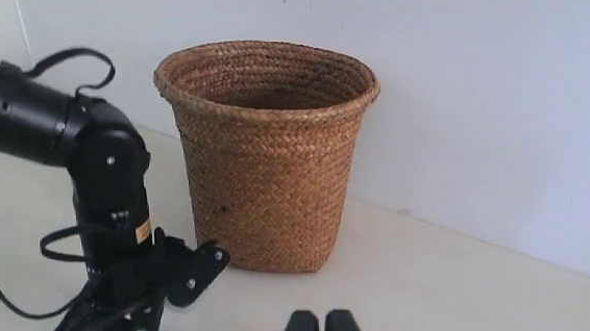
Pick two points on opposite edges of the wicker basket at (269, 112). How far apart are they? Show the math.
Real size ≈ 30.4 cm
Edges: (233, 265), (274, 41)
Size in the image = √((274 − 233)² + (265 − 41)²) = 228 px
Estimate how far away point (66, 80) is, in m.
1.03
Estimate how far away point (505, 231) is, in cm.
71.9
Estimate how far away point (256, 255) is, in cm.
63.3
